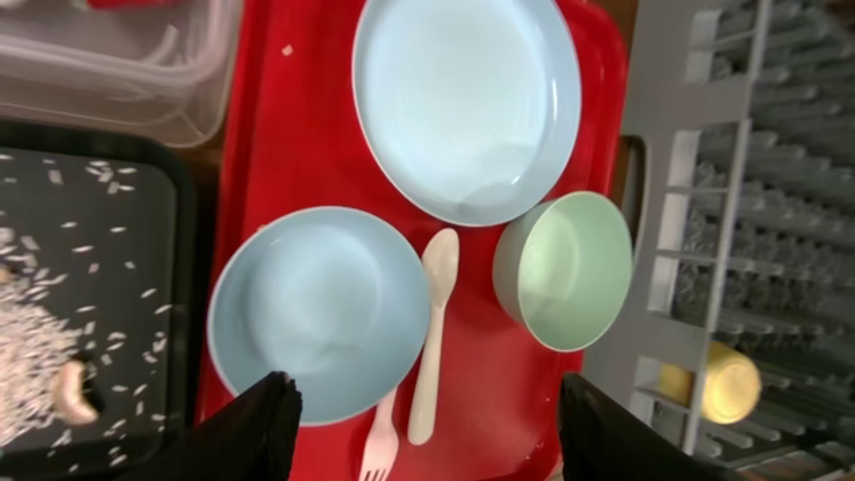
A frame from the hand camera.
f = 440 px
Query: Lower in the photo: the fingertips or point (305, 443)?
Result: Point (305, 443)
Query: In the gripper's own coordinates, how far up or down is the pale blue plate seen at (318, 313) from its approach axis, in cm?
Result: Down by 8.9 centimetres
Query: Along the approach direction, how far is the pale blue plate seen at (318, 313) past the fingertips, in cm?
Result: 15.6 centimetres
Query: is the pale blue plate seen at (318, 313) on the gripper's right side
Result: No
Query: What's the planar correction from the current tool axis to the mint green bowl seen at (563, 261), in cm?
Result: Right by 11.5 centimetres, then down by 10.5 centimetres
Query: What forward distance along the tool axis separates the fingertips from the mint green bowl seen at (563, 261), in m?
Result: 0.255 metres
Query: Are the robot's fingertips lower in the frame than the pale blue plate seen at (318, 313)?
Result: Yes
